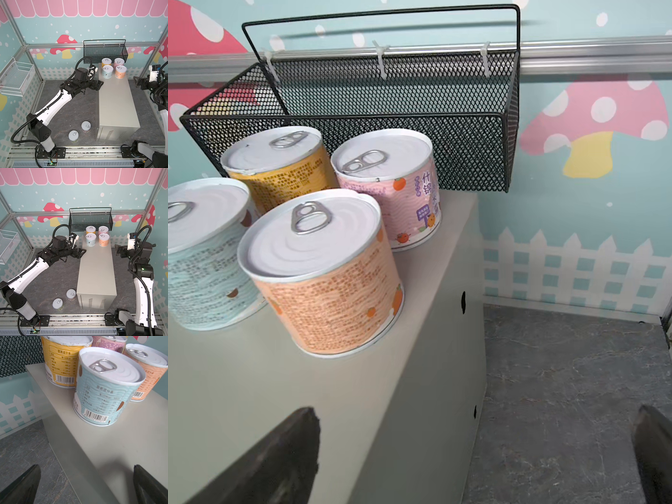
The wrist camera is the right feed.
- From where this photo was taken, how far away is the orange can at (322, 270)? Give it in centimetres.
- 16.4 centimetres
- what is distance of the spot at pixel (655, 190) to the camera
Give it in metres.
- 0.432 metres
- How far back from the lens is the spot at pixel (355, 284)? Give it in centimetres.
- 17.7 centimetres
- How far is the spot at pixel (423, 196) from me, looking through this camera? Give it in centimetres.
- 24.3 centimetres
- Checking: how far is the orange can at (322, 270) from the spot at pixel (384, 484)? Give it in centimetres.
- 11.3 centimetres
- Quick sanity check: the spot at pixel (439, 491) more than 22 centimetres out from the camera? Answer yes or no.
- yes
